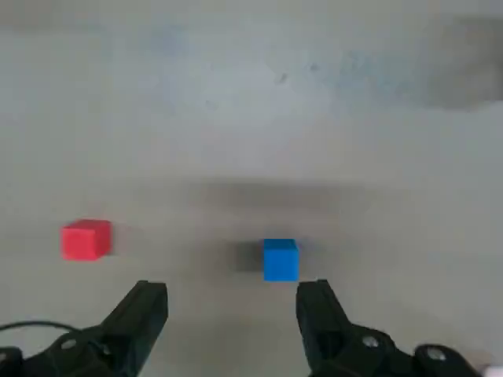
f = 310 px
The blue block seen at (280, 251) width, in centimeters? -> 3.4 centimeters.
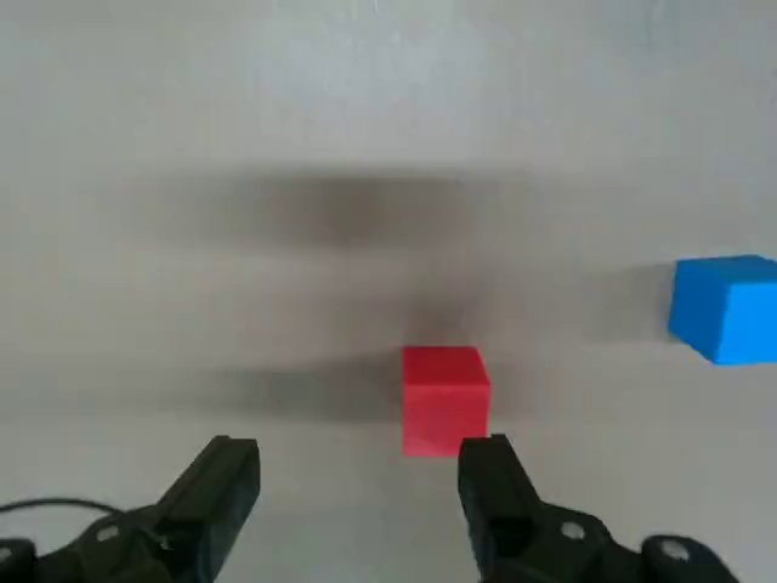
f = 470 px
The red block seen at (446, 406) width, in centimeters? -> 3.4 centimeters.
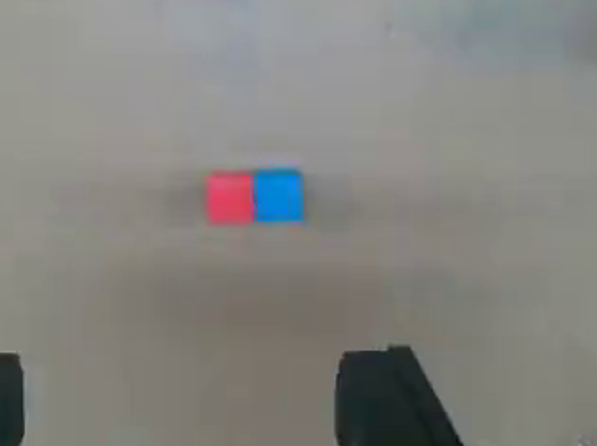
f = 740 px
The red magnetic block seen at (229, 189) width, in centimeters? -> 3.6 centimeters.
